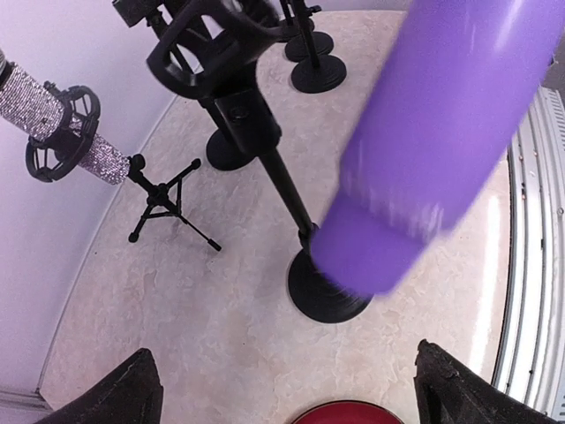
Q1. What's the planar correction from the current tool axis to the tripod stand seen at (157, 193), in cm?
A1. 19.0 centimetres left and 8.4 centimetres down

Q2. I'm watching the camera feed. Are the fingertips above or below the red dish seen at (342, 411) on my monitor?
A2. above

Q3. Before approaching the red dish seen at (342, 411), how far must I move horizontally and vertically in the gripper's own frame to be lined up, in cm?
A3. 6.4 centimetres right and 24.0 centimetres down

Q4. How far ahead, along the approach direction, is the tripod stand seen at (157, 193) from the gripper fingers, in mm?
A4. 353 millimetres

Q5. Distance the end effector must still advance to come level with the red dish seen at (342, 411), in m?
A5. 0.105 metres

